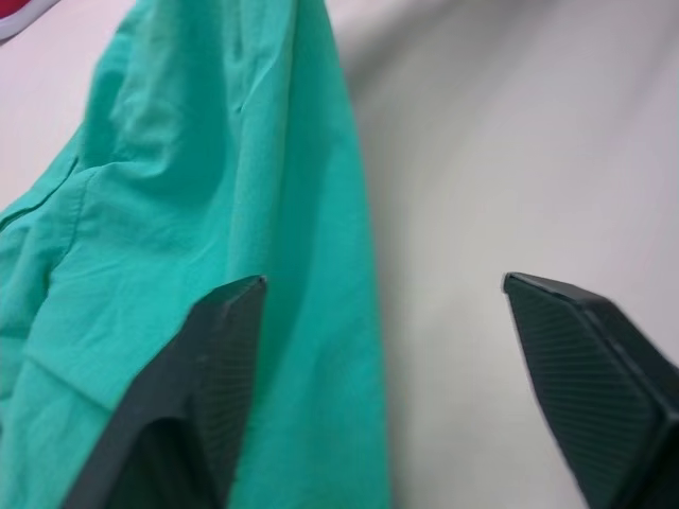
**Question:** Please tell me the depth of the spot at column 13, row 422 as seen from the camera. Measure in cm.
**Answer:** 14.7

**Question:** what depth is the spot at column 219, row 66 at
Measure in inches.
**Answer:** 7.5

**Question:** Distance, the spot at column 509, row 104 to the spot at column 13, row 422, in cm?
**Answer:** 23.3

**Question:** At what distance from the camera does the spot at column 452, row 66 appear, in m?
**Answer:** 0.214

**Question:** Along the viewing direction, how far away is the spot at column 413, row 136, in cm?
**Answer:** 19.6

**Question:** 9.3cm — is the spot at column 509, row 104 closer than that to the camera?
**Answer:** nope

